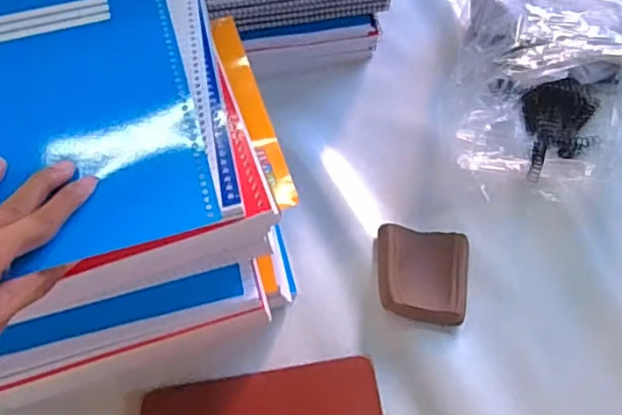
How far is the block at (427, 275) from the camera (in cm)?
55.4
